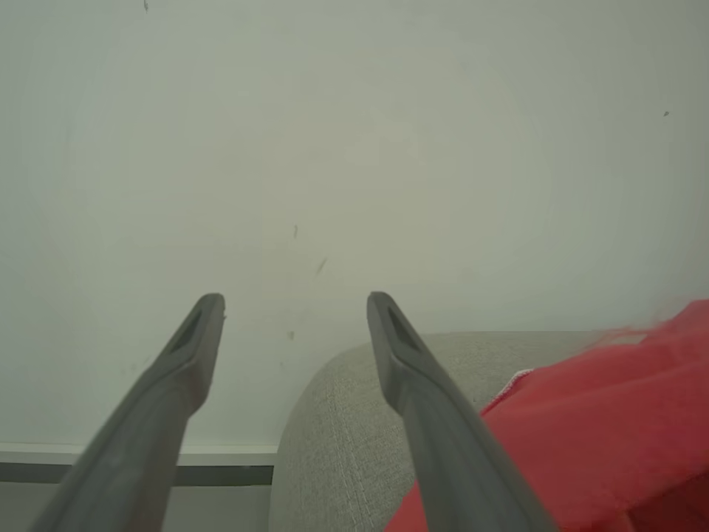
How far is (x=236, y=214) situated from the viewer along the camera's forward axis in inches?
15.02

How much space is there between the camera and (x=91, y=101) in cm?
32.6

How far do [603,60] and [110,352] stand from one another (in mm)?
633

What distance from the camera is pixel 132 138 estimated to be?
0.342 metres

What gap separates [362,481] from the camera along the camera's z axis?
157 mm

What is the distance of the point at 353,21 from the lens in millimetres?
353

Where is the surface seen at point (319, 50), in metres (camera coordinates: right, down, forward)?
(-0.034, -0.205, 0.355)

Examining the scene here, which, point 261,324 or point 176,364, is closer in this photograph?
point 176,364

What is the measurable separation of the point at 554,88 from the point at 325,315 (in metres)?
0.343

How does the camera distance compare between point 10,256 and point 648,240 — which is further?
point 648,240

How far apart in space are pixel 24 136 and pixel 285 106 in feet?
0.862

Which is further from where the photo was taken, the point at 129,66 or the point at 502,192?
the point at 502,192

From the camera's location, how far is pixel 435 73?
1.249 feet

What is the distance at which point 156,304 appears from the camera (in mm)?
390

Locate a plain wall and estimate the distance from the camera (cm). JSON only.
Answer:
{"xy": [309, 148], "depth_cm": 37.8}

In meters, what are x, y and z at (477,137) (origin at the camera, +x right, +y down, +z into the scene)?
(0.128, -0.135, 0.407)

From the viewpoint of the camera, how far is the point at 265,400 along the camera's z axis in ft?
1.479

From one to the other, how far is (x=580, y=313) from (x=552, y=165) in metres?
0.201
